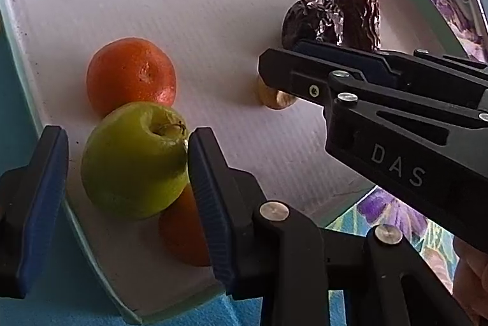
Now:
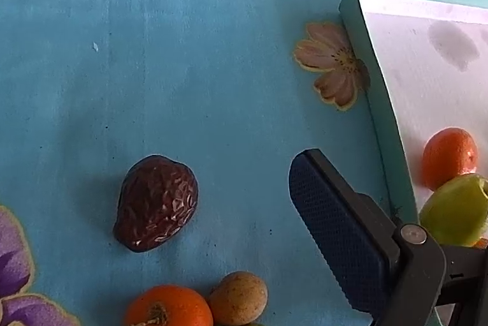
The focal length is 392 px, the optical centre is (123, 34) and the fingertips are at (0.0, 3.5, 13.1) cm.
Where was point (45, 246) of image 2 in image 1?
out of view
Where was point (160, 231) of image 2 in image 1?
out of view
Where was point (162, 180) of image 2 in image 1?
out of view
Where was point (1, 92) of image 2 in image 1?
out of view
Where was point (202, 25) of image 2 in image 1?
out of view
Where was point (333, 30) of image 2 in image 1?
out of view
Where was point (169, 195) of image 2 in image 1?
out of view
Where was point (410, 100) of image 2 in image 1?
[79, 15]
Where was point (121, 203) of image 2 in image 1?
out of view
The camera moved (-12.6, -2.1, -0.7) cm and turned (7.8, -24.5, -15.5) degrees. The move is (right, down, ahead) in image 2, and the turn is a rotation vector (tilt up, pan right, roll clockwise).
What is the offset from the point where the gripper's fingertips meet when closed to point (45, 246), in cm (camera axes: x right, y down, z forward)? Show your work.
In image 1: out of view, so can't triangulate
Depth ~ 16.0 cm
Right of the camera ~ -3.6 cm
Down from the camera ~ 9.8 cm
From the fingertips = (right, down, depth) - fingertips = (-3.6, 9.8, 16.0) - (0.0, 3.5, 13.1) = (-3.6, 6.3, 2.9) cm
Between the fingers? no
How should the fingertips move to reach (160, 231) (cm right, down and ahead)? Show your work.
In image 1: out of view, so can't triangulate
Depth ~ 15.1 cm
Right of the camera ~ 1.5 cm
Down from the camera ~ 8.4 cm
From the fingertips = (right, down, depth) - fingertips = (1.5, 8.4, 15.1) - (0.0, 3.5, 13.1) = (1.5, 4.9, 2.0) cm
Between the fingers? no
